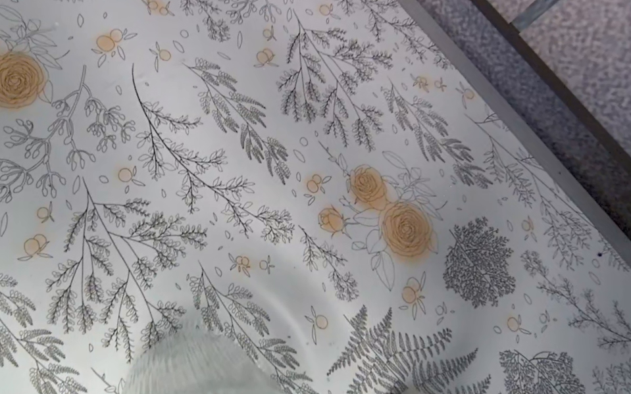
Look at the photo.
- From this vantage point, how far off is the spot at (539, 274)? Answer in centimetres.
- It's 36.5 cm away.
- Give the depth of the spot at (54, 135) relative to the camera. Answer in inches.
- 10.6 in.
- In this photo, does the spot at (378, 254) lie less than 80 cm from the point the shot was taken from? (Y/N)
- Y.
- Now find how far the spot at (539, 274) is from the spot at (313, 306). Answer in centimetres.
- My estimate is 18.0 cm.
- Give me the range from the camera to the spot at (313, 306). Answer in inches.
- Maybe 11.9 in.
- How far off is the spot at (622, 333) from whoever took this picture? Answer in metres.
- 0.375 m, roughly.
